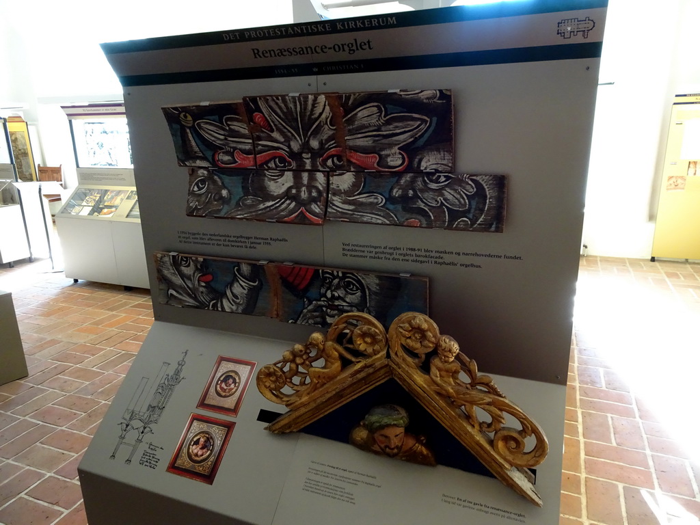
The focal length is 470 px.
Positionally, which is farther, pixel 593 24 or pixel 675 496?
pixel 675 496

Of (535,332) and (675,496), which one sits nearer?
(535,332)

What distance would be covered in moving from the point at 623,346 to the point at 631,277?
2243mm

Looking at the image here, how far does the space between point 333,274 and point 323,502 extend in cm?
67

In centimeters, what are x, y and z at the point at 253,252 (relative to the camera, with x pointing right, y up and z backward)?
(-34, 4, -166)

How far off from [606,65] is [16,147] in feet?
36.0

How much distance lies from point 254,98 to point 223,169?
0.96ft

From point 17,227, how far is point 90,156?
1.65m

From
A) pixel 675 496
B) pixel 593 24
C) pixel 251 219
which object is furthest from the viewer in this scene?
pixel 675 496

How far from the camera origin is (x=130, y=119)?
1716 millimetres

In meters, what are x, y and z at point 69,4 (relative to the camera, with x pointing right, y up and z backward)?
(-5.56, 5.12, -9.24)

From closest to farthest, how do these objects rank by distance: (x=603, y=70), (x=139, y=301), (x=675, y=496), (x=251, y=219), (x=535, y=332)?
1. (x=535, y=332)
2. (x=251, y=219)
3. (x=675, y=496)
4. (x=139, y=301)
5. (x=603, y=70)

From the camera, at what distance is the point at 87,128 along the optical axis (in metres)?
5.87

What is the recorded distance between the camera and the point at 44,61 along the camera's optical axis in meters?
10.2

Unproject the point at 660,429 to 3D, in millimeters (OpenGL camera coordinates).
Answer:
(1893, -1020, -2846)

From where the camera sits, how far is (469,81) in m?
1.24

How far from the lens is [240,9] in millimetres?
7062

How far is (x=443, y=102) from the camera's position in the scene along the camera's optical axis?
4.02ft

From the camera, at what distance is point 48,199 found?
6.95 meters

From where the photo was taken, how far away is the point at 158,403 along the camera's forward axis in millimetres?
1674

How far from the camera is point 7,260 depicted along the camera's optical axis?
640 centimetres

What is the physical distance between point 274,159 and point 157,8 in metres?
7.88
